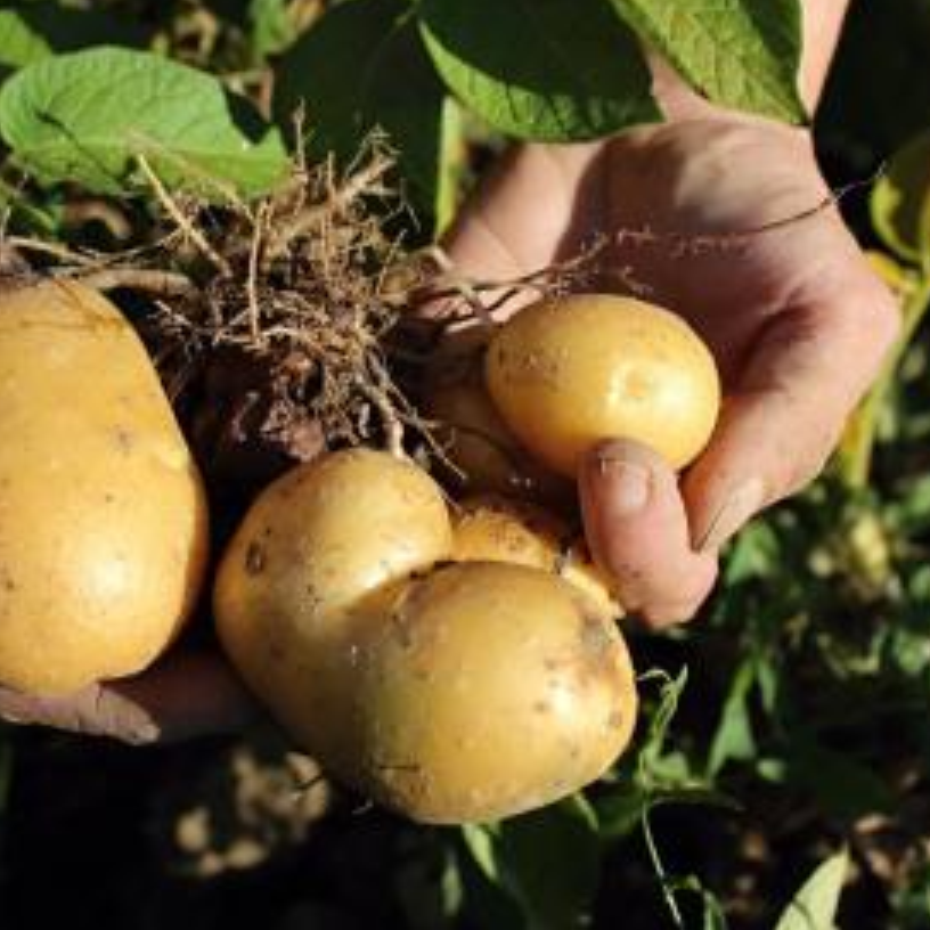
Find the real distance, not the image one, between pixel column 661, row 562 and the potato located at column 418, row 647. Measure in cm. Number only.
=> 5.8
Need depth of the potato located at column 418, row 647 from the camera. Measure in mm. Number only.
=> 624
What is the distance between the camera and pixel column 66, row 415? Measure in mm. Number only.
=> 652
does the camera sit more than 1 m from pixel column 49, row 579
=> no
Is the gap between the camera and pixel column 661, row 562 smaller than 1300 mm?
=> yes
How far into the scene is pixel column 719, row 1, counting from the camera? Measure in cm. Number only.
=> 67.4
